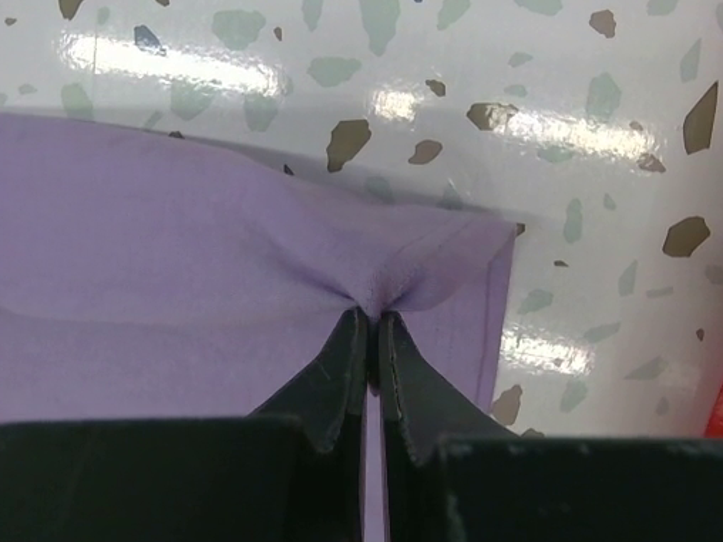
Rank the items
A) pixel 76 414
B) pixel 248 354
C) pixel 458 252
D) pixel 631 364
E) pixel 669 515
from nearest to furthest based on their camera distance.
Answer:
pixel 669 515
pixel 458 252
pixel 631 364
pixel 248 354
pixel 76 414

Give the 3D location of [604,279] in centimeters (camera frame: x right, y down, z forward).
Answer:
(9.9, 0.3, 22.6)

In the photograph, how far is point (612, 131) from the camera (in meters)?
0.211

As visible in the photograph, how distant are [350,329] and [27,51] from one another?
0.682ft

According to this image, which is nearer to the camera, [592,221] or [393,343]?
[393,343]

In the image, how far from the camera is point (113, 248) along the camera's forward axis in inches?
9.67

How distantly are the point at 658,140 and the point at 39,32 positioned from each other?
25.6cm

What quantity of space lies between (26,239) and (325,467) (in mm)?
254

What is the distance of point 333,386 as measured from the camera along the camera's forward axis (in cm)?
9.1

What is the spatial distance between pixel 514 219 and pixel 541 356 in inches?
2.39

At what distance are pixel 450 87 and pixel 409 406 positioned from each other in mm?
164

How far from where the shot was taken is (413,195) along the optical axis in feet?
0.750

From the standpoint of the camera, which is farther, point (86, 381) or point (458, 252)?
point (86, 381)

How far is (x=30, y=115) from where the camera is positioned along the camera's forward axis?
0.798 feet

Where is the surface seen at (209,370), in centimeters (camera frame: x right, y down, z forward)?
(-7.1, 4.6, 26.5)

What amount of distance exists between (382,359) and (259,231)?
0.133 meters

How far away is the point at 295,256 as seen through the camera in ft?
0.727

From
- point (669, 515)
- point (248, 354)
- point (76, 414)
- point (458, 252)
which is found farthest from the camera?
point (76, 414)

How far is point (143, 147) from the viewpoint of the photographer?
0.235 meters

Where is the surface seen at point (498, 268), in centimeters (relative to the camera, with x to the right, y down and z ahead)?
(5.7, -0.1, 23.0)

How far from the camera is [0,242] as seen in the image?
0.253m

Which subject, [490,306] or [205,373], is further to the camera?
[205,373]

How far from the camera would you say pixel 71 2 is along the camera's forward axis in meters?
0.228
